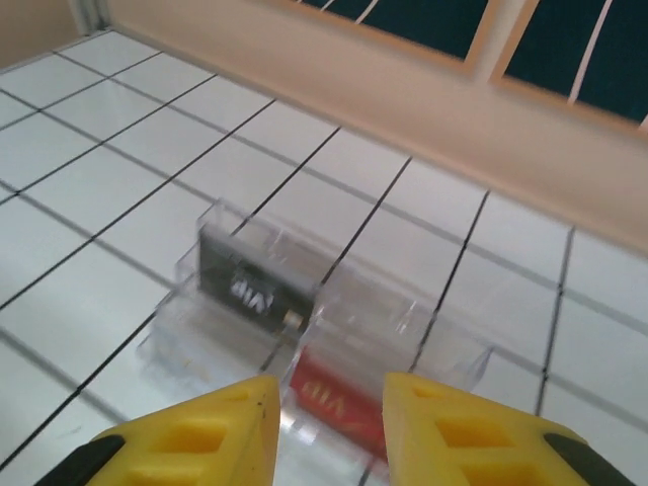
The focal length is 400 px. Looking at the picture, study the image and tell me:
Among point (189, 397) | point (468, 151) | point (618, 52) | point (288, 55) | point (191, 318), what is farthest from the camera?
point (288, 55)

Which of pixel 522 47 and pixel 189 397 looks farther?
pixel 522 47

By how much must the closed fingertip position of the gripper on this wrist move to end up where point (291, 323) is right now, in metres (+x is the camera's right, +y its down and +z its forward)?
(-0.023, 0.014, 0.160)

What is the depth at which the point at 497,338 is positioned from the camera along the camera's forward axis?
345 millimetres

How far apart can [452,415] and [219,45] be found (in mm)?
615

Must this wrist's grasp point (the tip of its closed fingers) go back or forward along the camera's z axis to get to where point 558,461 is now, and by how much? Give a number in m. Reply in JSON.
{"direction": "back", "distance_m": 0.037}

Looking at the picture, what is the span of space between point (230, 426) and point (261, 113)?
0.492 metres

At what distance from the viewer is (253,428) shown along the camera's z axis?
67 millimetres

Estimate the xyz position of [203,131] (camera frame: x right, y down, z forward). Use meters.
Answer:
(-0.144, -0.138, 0.475)

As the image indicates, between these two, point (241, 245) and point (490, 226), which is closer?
point (241, 245)

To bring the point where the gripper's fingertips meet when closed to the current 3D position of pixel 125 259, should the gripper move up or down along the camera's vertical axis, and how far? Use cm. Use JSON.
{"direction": "up", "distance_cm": 2.4}

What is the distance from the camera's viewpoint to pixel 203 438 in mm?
72

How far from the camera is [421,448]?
2.38 inches

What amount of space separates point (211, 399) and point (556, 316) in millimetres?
376

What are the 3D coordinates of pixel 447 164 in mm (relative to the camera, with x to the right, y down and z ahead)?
(152, -102, 491)

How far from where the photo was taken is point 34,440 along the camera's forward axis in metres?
0.255

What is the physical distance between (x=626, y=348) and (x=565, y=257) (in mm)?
103

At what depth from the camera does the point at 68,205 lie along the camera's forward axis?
1.248 ft

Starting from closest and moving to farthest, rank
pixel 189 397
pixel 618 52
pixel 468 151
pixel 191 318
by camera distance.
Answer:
1. pixel 189 397
2. pixel 191 318
3. pixel 618 52
4. pixel 468 151

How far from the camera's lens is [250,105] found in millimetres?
521

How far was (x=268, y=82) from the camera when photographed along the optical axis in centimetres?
56.0

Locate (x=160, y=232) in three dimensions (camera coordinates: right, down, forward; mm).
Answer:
(-152, -14, 373)

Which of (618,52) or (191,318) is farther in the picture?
(618,52)

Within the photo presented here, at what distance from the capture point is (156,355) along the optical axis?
299 millimetres

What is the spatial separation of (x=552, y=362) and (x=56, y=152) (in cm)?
52.7

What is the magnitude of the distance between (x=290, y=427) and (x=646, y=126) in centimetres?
42.6

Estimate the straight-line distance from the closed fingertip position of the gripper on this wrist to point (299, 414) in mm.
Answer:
182
